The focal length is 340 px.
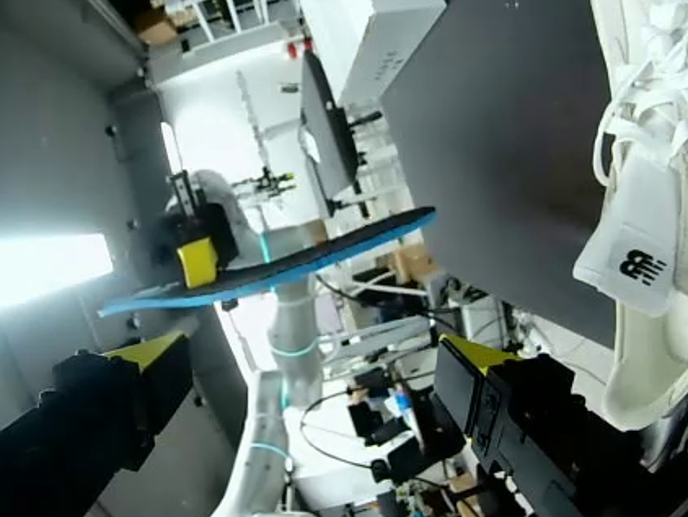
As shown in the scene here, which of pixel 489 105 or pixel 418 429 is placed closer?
pixel 489 105

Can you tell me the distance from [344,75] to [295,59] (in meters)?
4.595

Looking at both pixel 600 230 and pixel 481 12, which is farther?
pixel 481 12

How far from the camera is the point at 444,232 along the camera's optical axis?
645 mm

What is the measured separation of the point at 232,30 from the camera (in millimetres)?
3942

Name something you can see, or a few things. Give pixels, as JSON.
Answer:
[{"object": "shoe", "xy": [680, 209]}, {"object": "insole", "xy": [282, 271]}]

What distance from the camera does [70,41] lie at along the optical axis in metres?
2.374

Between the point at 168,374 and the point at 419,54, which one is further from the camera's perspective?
the point at 419,54

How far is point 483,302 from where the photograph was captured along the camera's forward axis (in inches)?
71.07

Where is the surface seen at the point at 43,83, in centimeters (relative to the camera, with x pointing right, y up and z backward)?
(-315.0, 174.0, -222.5)

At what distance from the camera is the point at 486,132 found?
38.5cm

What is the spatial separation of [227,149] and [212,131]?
1.151 ft

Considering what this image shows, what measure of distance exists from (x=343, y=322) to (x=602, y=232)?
4672 mm

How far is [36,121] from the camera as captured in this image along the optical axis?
2.169 meters

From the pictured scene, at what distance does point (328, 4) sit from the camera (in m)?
0.459

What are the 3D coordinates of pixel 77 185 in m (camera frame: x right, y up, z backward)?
(-2.917, 0.727, -2.902)

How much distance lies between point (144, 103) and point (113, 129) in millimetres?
620

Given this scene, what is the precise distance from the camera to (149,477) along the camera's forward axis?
2.615m
